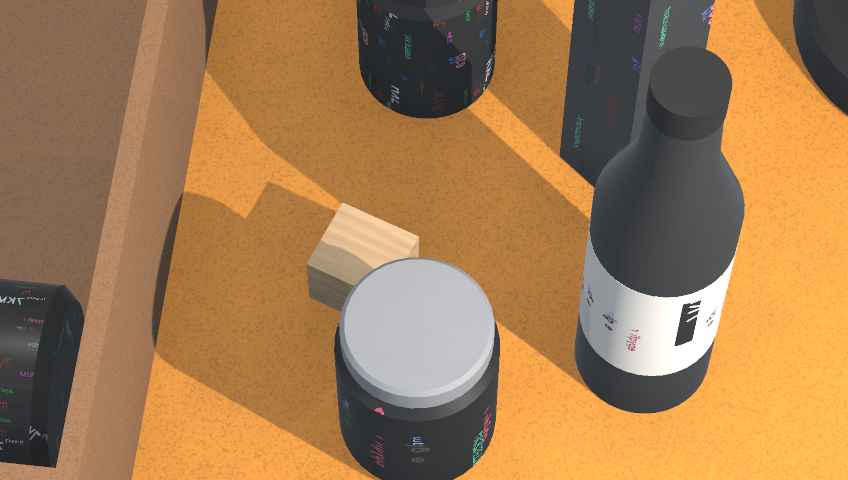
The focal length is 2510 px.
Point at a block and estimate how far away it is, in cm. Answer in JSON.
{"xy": [354, 253], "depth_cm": 109.9}
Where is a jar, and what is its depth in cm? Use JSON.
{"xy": [417, 370], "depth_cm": 100.2}
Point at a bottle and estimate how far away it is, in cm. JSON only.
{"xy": [661, 243], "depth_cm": 96.8}
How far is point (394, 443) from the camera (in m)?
1.037
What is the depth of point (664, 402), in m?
1.092
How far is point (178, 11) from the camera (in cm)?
108.5
